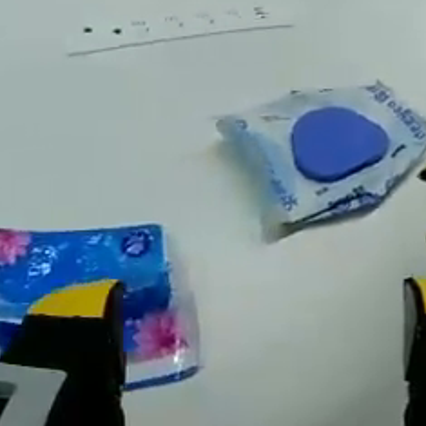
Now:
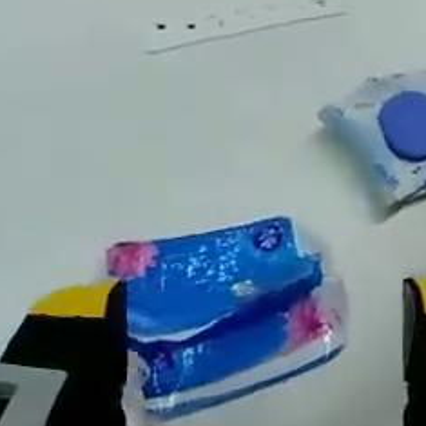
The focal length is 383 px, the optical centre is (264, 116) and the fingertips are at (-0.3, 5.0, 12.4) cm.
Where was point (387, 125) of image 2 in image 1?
[298, 141]
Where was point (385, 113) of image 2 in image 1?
[299, 128]
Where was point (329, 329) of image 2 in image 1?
[182, 346]
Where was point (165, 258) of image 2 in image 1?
[36, 249]
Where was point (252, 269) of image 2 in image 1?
[113, 272]
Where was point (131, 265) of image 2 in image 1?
[3, 251]
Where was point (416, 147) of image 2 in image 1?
[327, 167]
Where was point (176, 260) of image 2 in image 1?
[45, 252]
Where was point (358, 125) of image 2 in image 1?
[262, 139]
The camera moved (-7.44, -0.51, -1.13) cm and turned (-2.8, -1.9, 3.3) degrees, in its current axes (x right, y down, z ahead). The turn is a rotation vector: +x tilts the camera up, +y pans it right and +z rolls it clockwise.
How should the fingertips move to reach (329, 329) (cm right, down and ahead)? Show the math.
Match in image 1: (182, 346)
Lens distortion: too large to triangulate
Depth by eye ≈ 21.5 cm
Right of the camera ≈ 4.1 cm
Down from the camera ≈ 13.6 cm
From the fingertips = (right, down, depth) − fingertips = (4.1, 13.6, 21.5) − (-0.3, 5.0, 12.4) = (4.4, 8.6, 9.1) cm
Between the fingers? no
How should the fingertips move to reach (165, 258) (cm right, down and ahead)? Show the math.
Match in image 1: (36, 249)
Lens distortion: too large to triangulate
Depth by eye ≈ 22.6 cm
Right of the camera ≈ -6.3 cm
Down from the camera ≈ 9.0 cm
From the fingertips = (right, down, depth) − fingertips = (-6.3, 9.0, 22.6) − (-0.3, 5.0, 12.4) = (-6.0, 4.0, 10.2) cm
Between the fingers? no
